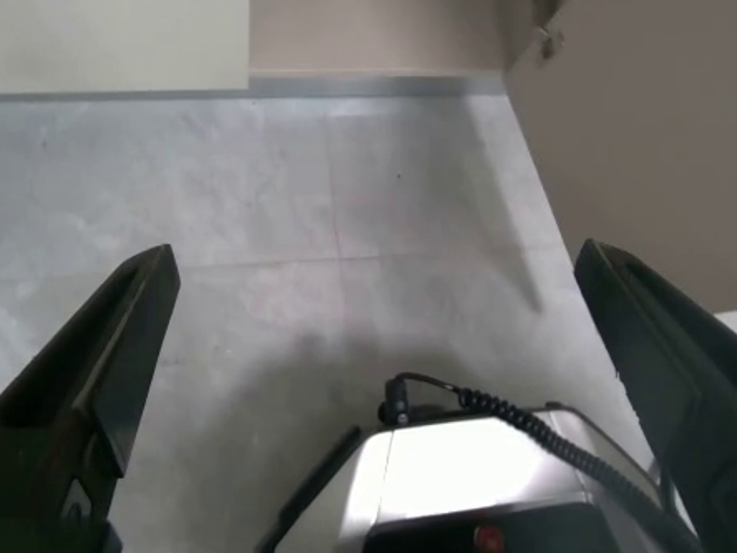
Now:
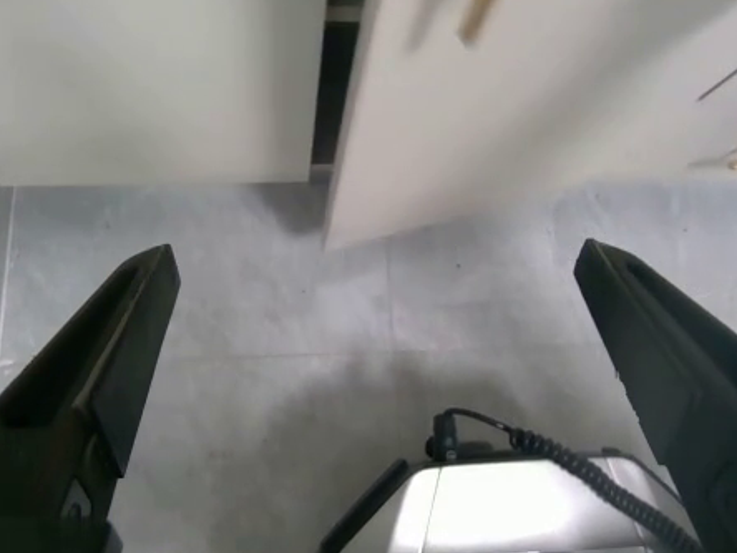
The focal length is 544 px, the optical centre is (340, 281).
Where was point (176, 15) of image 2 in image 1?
out of view
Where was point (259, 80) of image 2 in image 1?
out of view
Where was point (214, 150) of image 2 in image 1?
[149, 46]
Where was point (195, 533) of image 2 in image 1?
[152, 439]
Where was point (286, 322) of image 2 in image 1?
[232, 234]
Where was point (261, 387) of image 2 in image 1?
[211, 297]
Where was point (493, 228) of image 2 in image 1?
[431, 140]
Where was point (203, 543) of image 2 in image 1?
[161, 448]
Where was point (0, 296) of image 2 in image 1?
out of view
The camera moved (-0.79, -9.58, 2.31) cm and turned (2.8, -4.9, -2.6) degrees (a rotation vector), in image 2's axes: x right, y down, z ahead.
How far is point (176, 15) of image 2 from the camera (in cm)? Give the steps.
Same point in image 1: out of view, so can't triangulate
Depth by eye ≈ 41.4 cm
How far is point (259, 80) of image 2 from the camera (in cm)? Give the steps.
Same point in image 1: out of view, so can't triangulate
Depth by eye ≈ 50.6 cm
